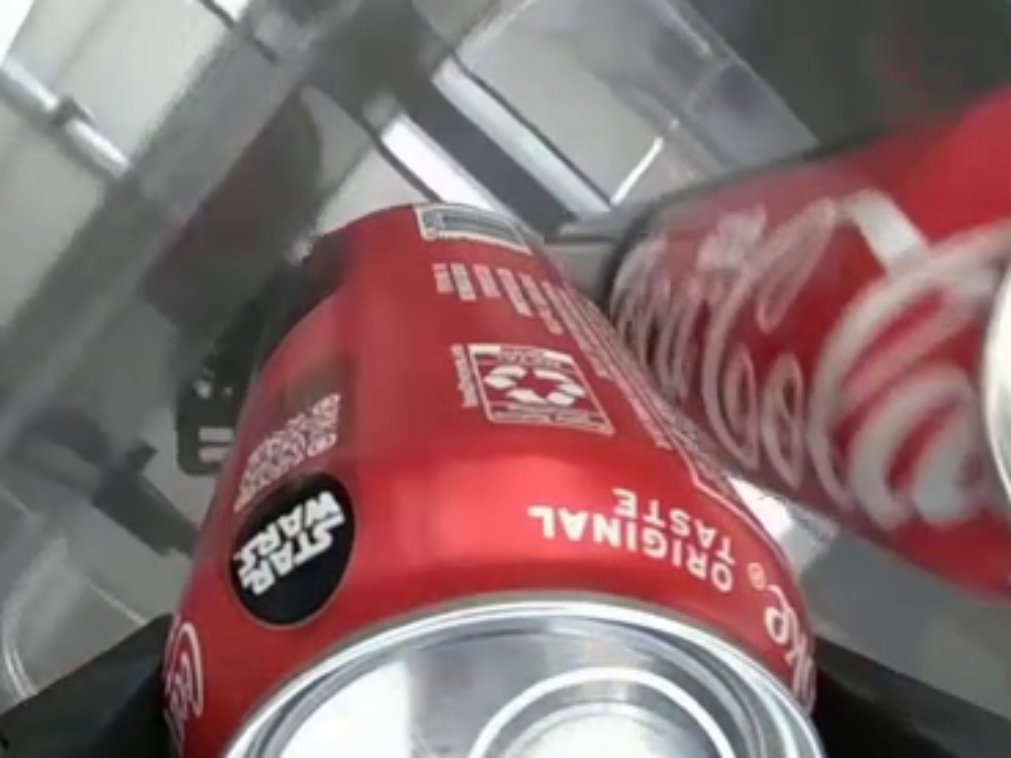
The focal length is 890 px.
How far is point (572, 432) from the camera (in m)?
0.075
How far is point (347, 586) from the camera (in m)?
0.068
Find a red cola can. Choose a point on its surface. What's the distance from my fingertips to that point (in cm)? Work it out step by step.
Where the fingertips would meet: at (478, 641), depth ≈ 10.9 cm
Red cola can: at (471, 542), depth ≈ 6.6 cm
Ahead = object depth - fingertip depth = 6.6 - 10.9 = -4.3 cm
Right of the fingertips ≈ -0.5 cm
Down from the fingertips ≈ -1.5 cm
Distance = √(ahead² + right² + down²) = √((-4.3)² + (-0.5)² + (-1.5)²) = 4.6 cm
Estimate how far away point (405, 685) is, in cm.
6.8
